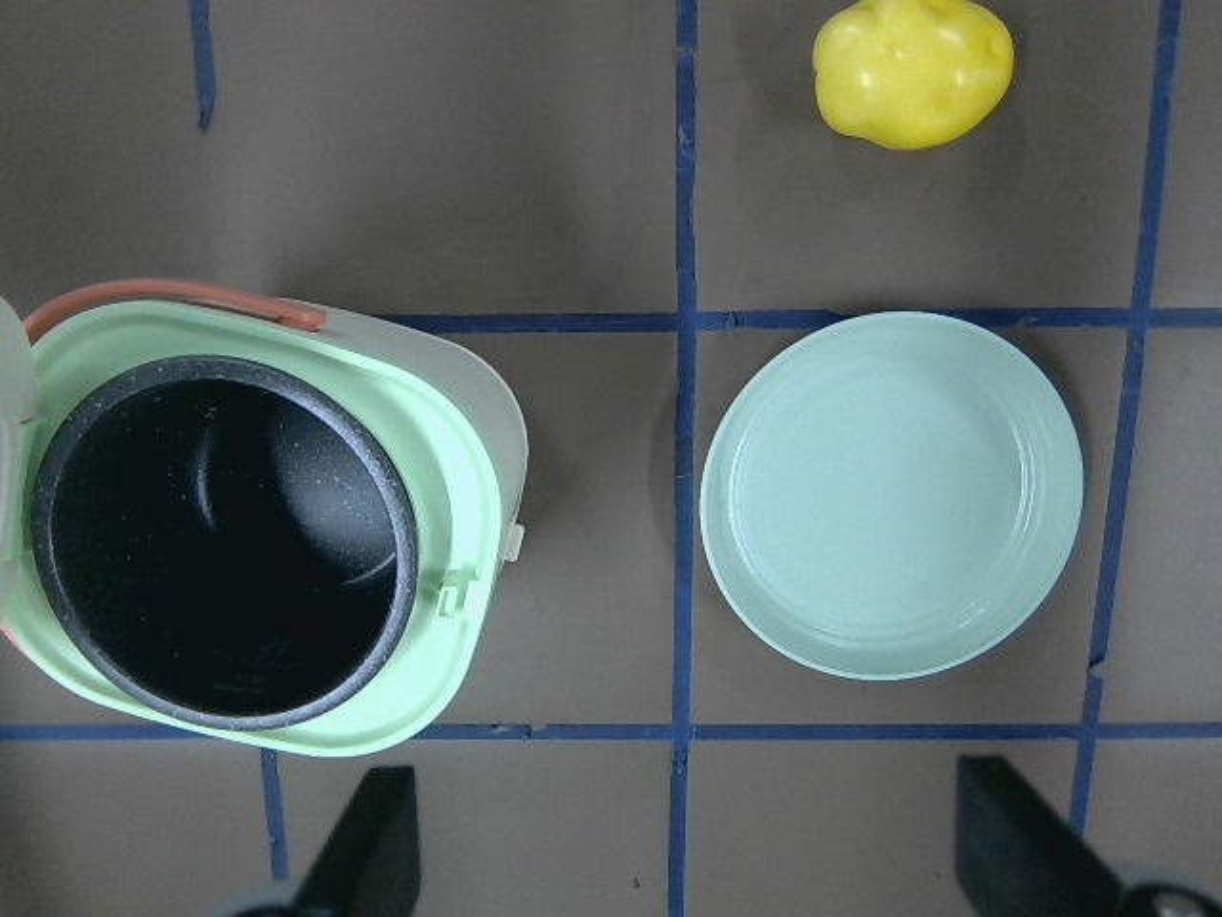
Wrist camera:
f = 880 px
Input: Width of the mint-green plate please.
Output: Approximately 20.4cm.
Input: The lid @ 14,344 and the mint-green plate @ 892,488: distance?
Output: Close to 40.4cm.
Input: Is the lid @ 14,344 nearer the camera than the mint-green plate, or is it the reverse?
Output: I'd say the lid.
